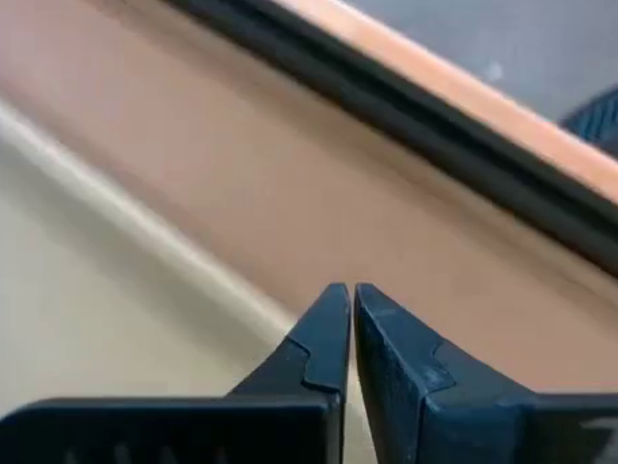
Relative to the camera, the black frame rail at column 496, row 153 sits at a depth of 17.4 cm.
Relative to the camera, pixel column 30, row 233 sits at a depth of 20.2 cm.
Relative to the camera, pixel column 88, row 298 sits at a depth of 19.7 cm.
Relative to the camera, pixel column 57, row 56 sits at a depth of 21.2 cm.
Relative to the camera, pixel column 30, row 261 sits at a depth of 20.0 cm.
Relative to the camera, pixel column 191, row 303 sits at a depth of 19.2 cm.
